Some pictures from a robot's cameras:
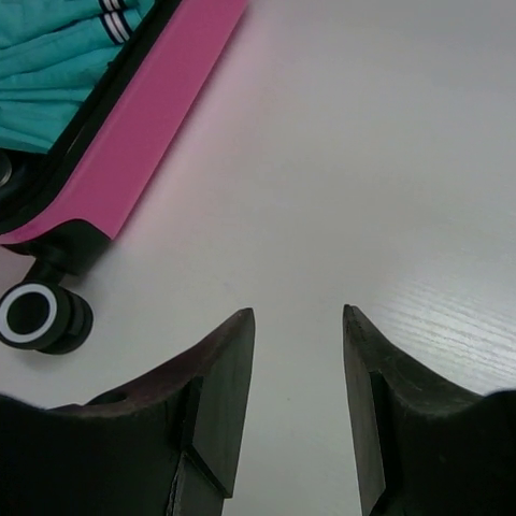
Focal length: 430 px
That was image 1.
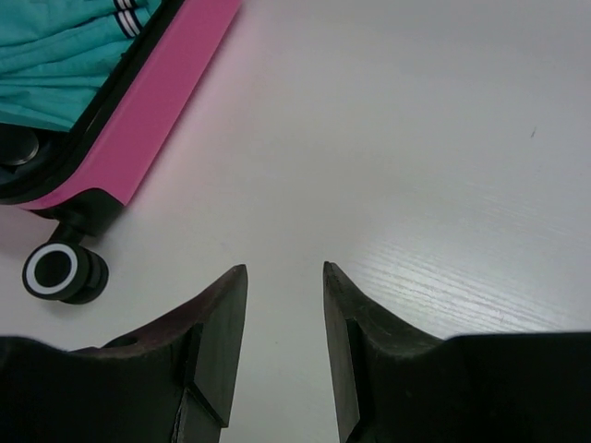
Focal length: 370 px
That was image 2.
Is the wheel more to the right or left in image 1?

left

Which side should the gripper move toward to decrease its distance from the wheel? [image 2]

left

